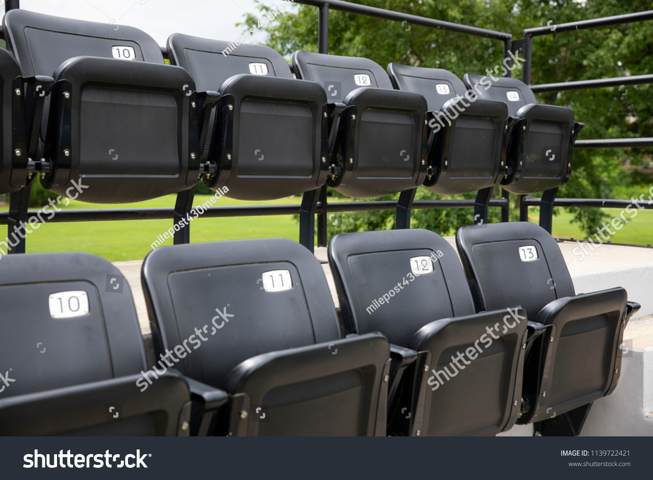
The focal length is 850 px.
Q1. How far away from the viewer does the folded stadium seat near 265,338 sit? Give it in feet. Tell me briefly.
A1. Approximately 5.3 ft.

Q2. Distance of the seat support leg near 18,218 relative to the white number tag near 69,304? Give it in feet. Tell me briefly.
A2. Looks like 1.9 ft.

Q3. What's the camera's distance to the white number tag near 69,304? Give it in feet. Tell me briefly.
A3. Approximately 4.8 ft.

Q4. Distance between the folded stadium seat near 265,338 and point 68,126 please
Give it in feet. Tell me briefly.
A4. They're about 2.1 ft apart.

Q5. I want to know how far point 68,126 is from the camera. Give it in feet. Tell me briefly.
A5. About 6.0 ft.

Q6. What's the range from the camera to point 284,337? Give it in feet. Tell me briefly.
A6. The camera is 5.4 ft from point 284,337.

